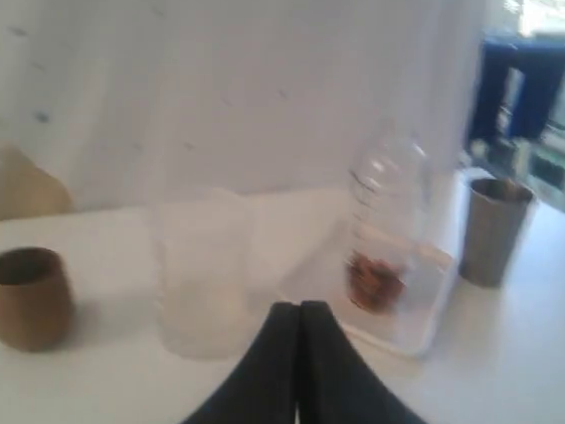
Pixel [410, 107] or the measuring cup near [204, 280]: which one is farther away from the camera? pixel [410, 107]
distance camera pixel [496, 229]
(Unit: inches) 24.6 inches
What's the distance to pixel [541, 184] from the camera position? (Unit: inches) 105.3 inches
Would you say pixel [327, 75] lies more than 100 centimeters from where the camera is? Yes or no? no
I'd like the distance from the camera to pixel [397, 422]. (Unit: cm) 6.9 centimeters
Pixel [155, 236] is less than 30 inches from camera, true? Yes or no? yes
